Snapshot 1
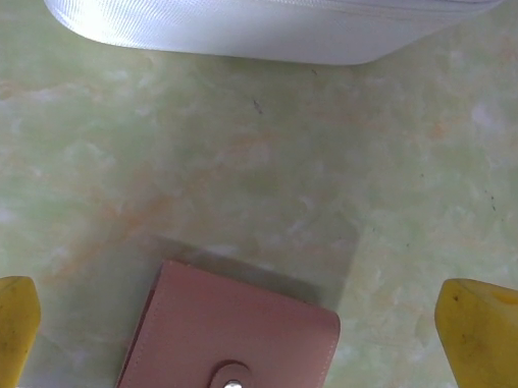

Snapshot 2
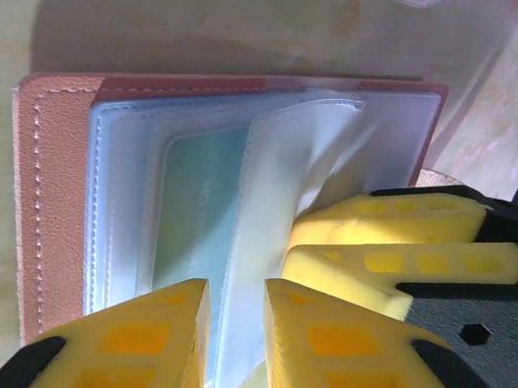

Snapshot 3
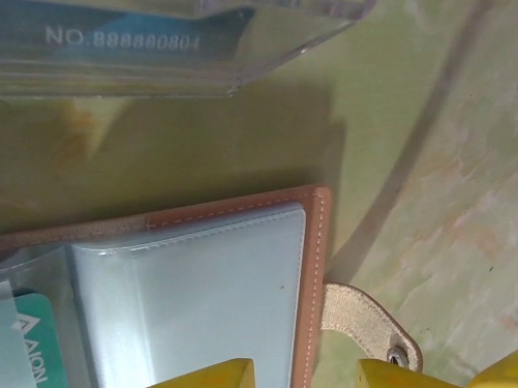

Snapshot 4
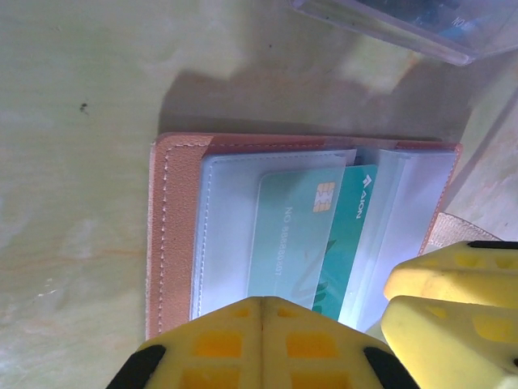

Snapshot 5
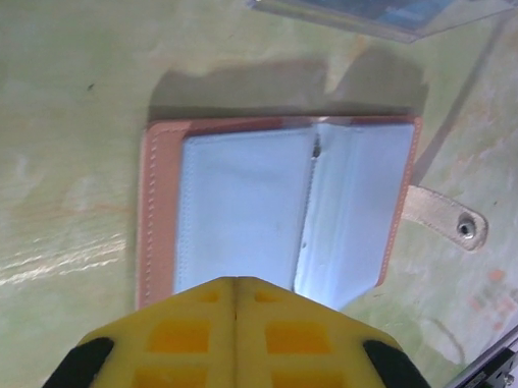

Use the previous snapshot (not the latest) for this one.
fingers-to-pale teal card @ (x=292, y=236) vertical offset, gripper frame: Up 7 mm.
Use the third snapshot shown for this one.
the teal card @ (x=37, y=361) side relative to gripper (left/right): Left.
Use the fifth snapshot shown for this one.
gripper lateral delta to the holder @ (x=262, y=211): Right 10 mm.
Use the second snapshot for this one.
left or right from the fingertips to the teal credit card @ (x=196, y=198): Left.
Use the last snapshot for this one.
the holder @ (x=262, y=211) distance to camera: 157 mm.
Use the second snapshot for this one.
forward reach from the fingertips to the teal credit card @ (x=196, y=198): 13 mm.
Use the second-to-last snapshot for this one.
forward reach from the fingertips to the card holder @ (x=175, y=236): 5 mm.
